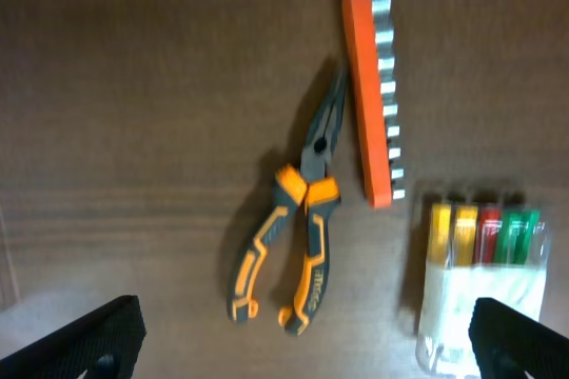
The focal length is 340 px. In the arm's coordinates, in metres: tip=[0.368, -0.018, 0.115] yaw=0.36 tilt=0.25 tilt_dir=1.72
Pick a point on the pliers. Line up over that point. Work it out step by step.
Pliers: pixel (307, 184)
Where the gripper would land: (294, 214)
Error right in the image ≈ 0.008 m
Error up in the image ≈ 0.017 m
Image right, in the arm's axes = (cos(yaw), sin(yaw)) = (cos(0.36), sin(0.36)) = (0.936, 0.352)
Image up, in the arm's axes = (-sin(yaw), cos(yaw)) = (-0.352, 0.936)
Move = error right × image right + error up × image up = 0.008 × (0.936, 0.352) + 0.017 × (-0.352, 0.936) = (0.002, 0.019) m
Goal = tip + move = (0.368, -0.018) + (0.002, 0.019) = (0.370, 0.001) m
Length of the move = √(0.002² + 0.019²) = 0.019 m
Lined up to begin with (within 0.02 m)? 0.019 < 0.02, so yes
